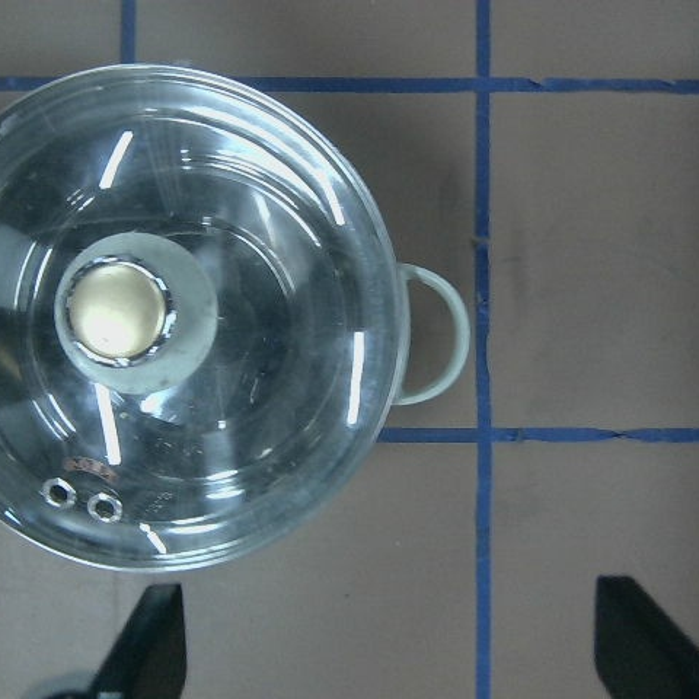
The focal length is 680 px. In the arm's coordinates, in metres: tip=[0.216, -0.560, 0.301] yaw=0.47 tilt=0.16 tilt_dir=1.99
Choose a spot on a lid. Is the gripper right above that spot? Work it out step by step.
Lid: at (155, 313)
Spot straight below the gripper: (351, 457)
Error right in the image ≈ -0.082 m
Error up in the image ≈ 0.079 m
Image right, in the arm's axes = (cos(yaw), sin(yaw)) = (cos(0.47), sin(0.47)) = (0.892, 0.453)
Image up, in the arm's axes = (-sin(yaw), cos(yaw)) = (-0.453, 0.892)
Move = error right × image right + error up × image up = -0.082 × (0.892, 0.453) + 0.079 × (-0.453, 0.892) = (-0.109, 0.033) m
New position = tip + move = (0.216, -0.560) + (-0.109, 0.033) = (0.107, -0.527) m
Distance to move = √((-0.109)² + 0.033²) = 0.114 m
Lined up (within 0.02 m)? 0.114 ≥ 0.02, so no
